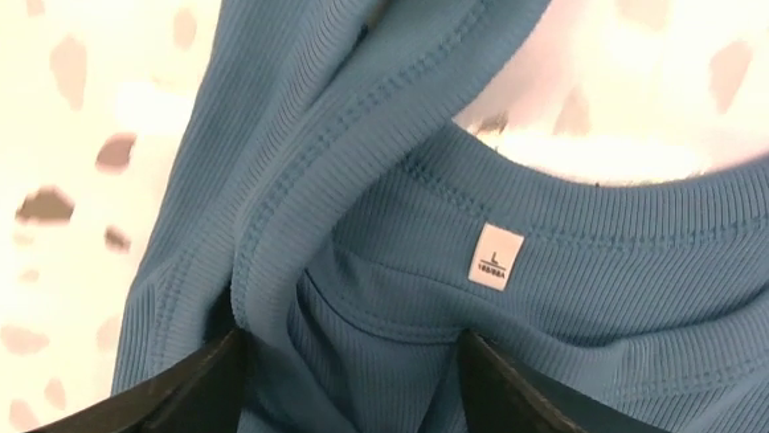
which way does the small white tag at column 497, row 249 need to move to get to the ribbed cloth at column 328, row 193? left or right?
left
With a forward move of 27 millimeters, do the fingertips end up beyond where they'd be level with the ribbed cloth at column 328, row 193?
yes
